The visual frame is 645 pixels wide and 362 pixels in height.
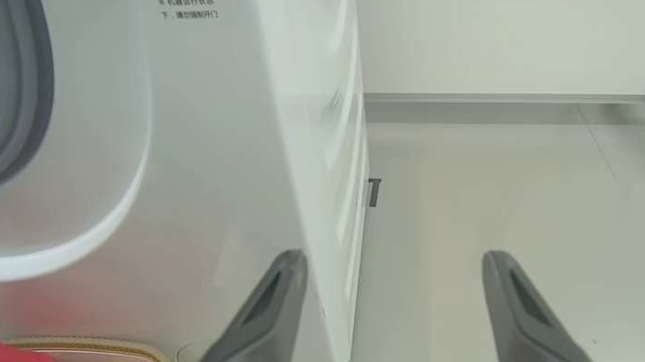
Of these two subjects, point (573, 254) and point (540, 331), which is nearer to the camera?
point (540, 331)

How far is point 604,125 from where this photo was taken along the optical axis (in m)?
0.880

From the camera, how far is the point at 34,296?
1.299 feet

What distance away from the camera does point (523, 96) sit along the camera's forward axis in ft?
2.838

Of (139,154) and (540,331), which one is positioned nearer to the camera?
(540,331)

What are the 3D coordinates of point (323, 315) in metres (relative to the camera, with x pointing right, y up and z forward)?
(0.001, -0.114, 0.377)

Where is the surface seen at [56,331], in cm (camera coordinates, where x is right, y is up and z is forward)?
(-24.1, -13.8, 42.8)

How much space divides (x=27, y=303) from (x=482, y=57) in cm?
77.1

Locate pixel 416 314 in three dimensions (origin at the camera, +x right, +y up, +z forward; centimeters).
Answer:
(12.1, -17.3, 56.4)

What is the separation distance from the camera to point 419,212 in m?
0.726

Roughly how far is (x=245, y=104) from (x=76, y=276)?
22.1cm

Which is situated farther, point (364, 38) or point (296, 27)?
point (364, 38)

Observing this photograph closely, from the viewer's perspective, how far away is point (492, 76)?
33.50 inches

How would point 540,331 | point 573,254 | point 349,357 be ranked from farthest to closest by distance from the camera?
point 573,254 → point 349,357 → point 540,331

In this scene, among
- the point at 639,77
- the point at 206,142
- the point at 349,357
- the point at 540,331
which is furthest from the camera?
the point at 639,77

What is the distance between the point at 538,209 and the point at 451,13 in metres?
0.371

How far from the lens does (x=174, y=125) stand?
274mm

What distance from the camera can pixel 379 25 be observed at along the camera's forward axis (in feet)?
2.724

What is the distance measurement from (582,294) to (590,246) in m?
0.103

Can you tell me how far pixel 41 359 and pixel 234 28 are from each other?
11.71 inches

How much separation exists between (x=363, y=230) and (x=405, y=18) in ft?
1.276

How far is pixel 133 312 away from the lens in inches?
15.63

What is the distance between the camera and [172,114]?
0.270m
